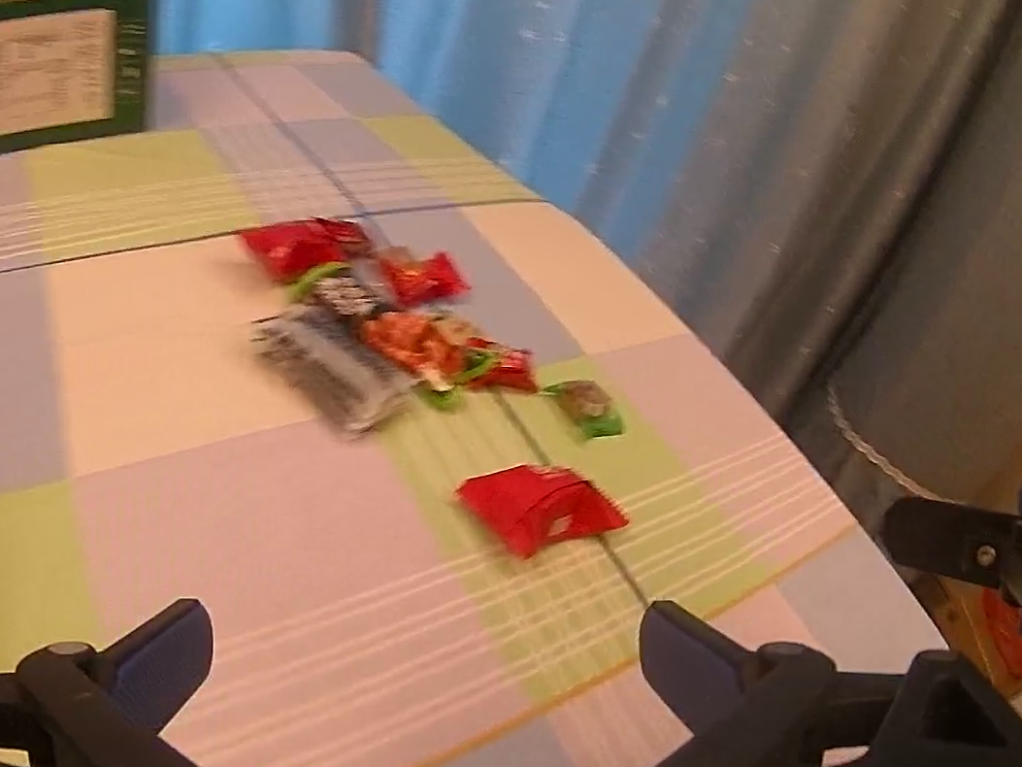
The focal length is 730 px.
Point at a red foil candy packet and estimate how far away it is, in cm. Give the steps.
Position in the image: (535, 508)
Opposite edges: (529, 465), (554, 542)
Span in the image = √((554 - 529)² + (542 - 465)²) = 81 px
Real span ≈ 3.6 cm
Distance = focal length · real span / span in the image = 730 · 3.6 / 81 = 32.4 cm
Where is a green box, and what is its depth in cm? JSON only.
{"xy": [45, 61], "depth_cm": 44.6}
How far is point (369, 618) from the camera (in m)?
0.279
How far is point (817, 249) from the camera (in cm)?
119.3
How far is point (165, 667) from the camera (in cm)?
11.4
